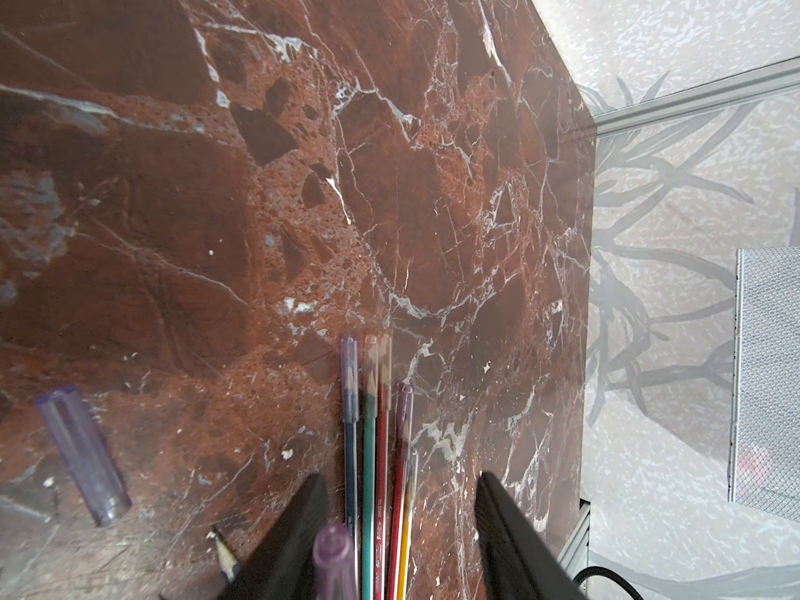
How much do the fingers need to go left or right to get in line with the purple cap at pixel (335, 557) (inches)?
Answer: 0.6 in to the left
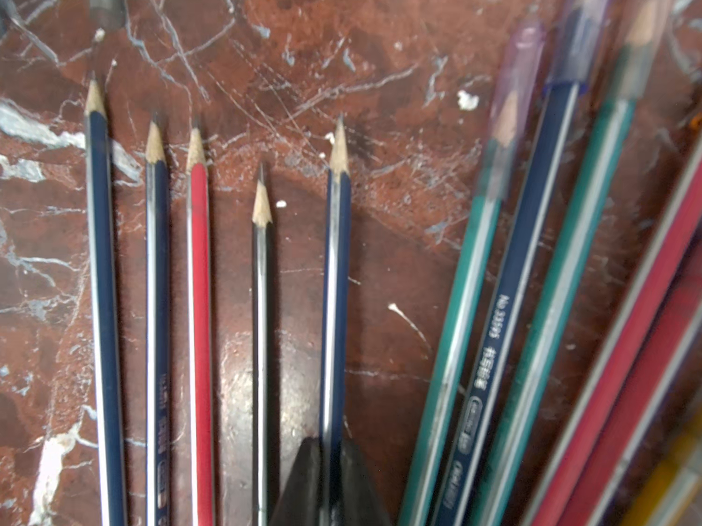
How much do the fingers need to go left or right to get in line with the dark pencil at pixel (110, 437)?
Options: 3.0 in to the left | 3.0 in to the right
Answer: 3.0 in to the left
